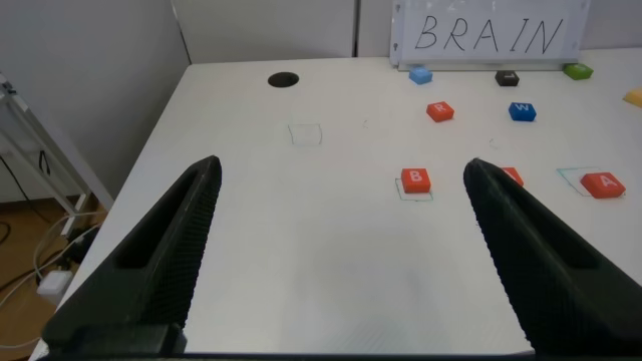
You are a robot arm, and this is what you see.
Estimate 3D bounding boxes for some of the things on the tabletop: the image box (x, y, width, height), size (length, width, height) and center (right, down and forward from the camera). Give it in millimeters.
- red letter block: [401, 168, 30, 26]; [32, 28, 15]; [117, 2, 407] mm

